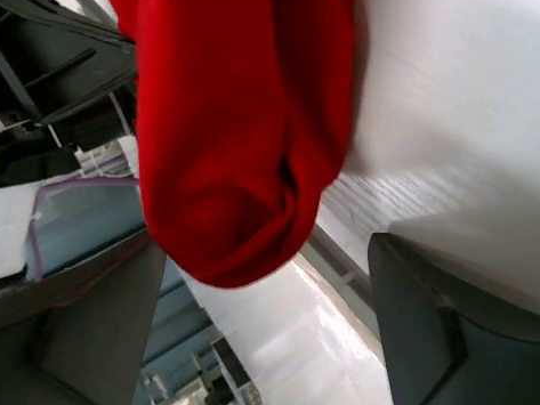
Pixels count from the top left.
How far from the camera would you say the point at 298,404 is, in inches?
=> 18.4 in.
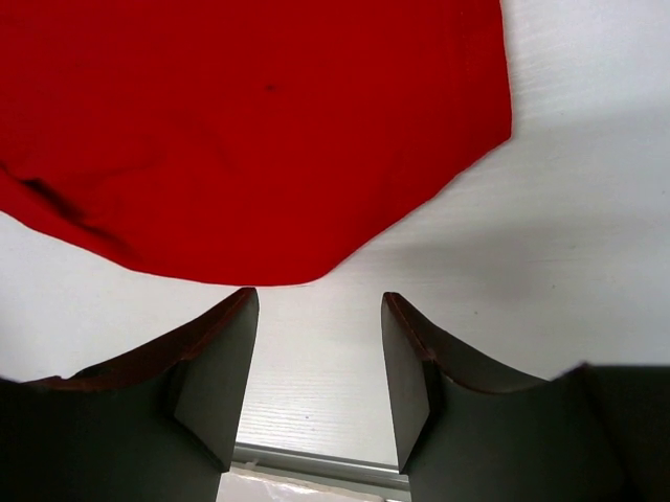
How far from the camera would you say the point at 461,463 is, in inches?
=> 2.5 in.
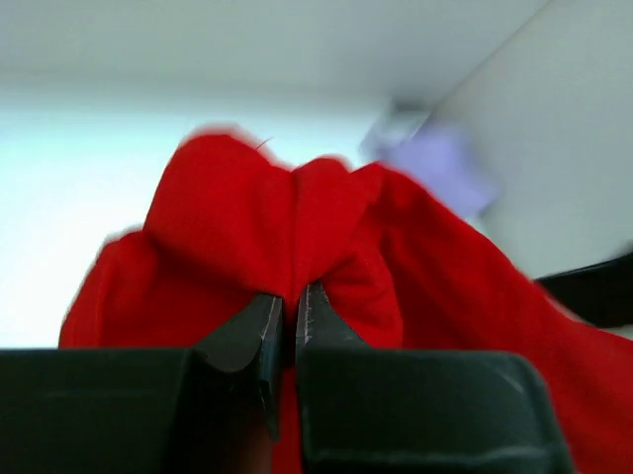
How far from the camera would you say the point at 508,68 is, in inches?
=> 29.2 in.
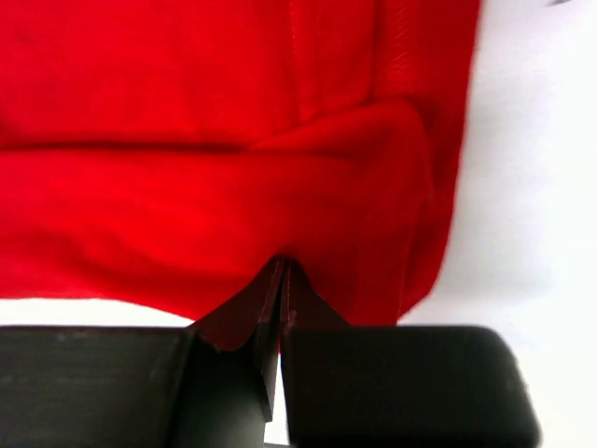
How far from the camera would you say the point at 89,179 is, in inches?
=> 5.7 in.
